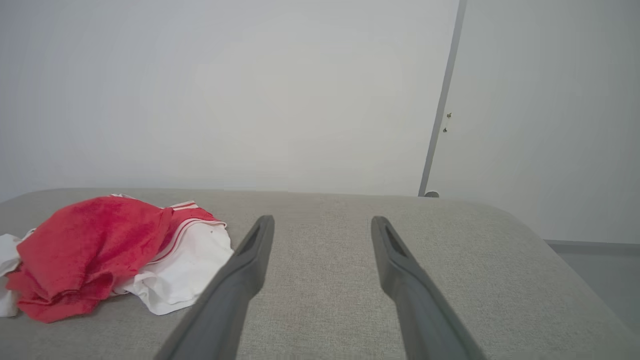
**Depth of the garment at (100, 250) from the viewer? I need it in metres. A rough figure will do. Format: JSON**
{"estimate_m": 0.26}

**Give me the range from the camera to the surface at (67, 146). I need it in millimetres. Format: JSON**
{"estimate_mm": 663}

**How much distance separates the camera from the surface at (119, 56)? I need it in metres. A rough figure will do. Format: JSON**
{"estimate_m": 0.54}

